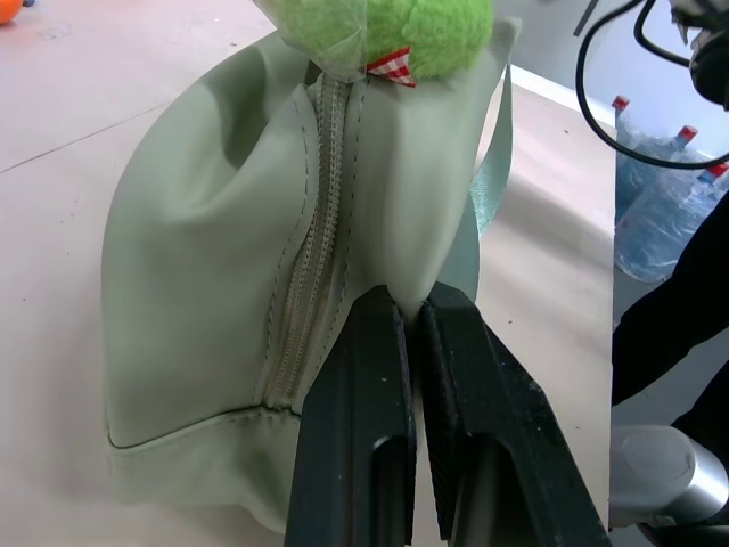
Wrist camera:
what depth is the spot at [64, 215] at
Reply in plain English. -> Around 24.4 cm.
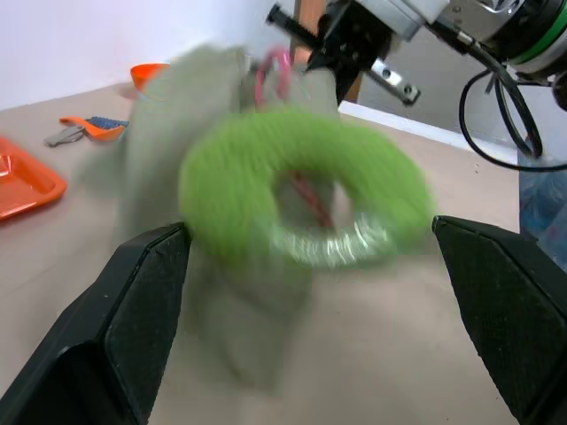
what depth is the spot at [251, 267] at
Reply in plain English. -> Around 9.2 cm.
